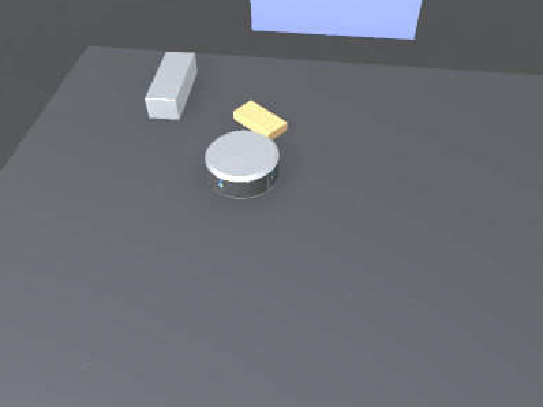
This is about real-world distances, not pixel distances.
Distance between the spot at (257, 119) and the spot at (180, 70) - 136 mm
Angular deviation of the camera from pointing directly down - 43 degrees
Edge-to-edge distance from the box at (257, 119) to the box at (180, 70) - 72 mm
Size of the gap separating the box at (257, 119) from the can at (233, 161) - 22 mm
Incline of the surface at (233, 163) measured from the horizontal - 0 degrees
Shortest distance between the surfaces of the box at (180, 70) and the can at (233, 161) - 95 mm
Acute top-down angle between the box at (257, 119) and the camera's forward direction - 43 degrees
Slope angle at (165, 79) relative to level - 0 degrees
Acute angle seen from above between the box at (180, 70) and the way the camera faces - 9 degrees
